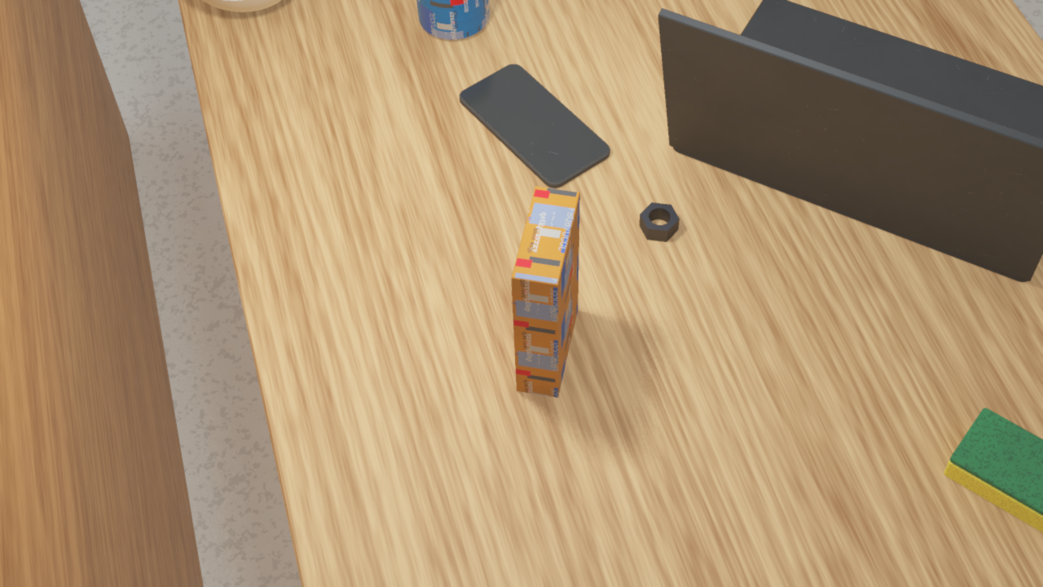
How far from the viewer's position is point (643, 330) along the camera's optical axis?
124.7cm

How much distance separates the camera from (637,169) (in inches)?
53.49

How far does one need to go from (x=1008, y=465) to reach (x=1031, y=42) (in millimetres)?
531

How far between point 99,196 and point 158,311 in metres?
0.375

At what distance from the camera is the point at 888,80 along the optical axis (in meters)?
1.406

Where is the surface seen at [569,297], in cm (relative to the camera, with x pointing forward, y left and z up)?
(117.0, -4.0, -0.4)

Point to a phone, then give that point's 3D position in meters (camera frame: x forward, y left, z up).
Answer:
[534,125], at (1.385, -0.013, 0.165)

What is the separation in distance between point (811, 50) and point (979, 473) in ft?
1.660

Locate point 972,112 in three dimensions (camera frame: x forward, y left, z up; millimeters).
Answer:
(1377, -443, 177)

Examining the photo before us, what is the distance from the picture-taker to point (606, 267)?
1290 millimetres

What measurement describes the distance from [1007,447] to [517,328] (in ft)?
1.338

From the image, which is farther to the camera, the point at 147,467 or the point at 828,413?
the point at 147,467

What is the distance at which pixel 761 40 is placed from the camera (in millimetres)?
1444

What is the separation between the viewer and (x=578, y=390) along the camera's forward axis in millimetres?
1211

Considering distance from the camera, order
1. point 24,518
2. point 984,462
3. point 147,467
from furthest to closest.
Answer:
point 147,467, point 984,462, point 24,518

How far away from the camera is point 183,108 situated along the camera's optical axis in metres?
2.304

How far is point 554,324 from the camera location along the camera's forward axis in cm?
111.9

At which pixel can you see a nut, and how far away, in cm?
[660, 214], 131.5 cm

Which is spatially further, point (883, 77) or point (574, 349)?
point (883, 77)
